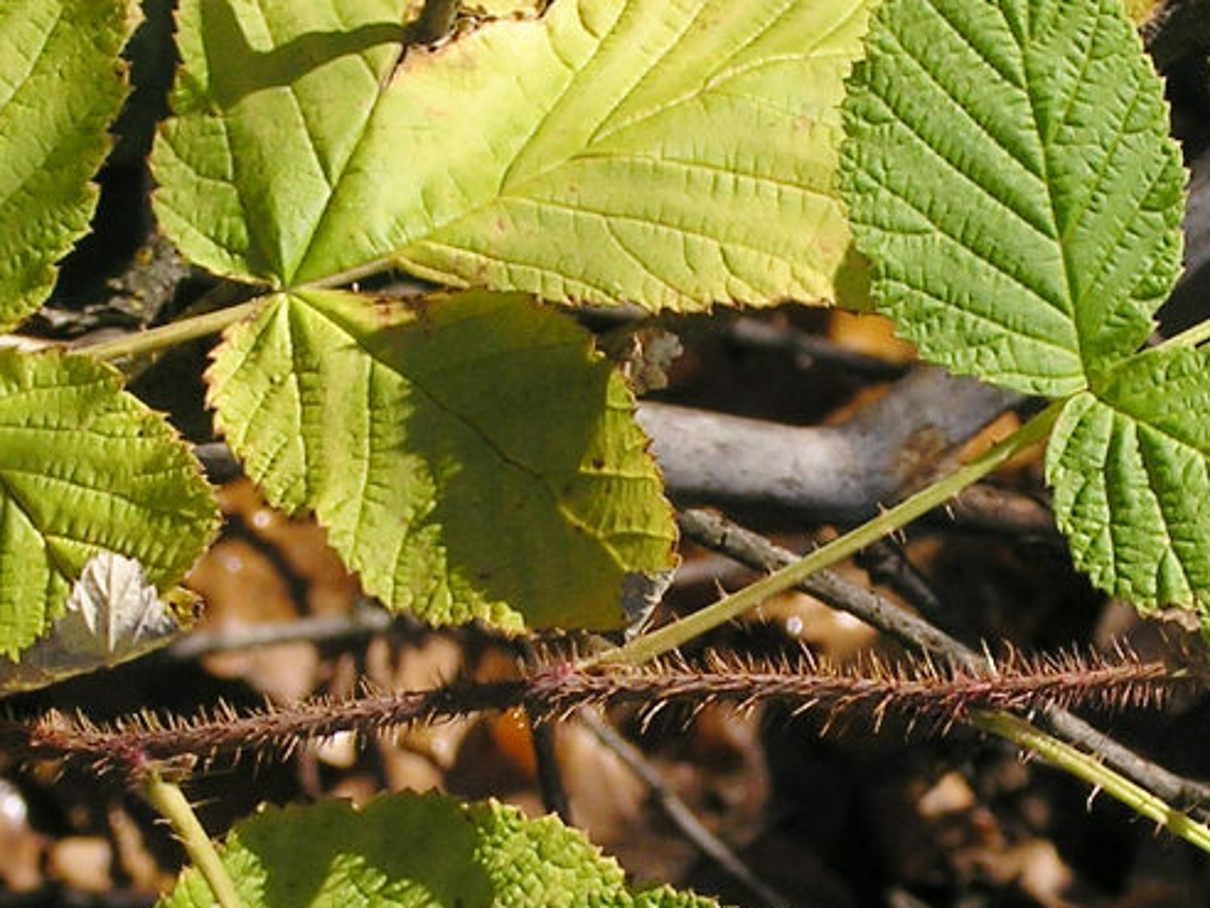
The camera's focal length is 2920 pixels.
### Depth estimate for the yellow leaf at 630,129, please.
31.4 centimeters

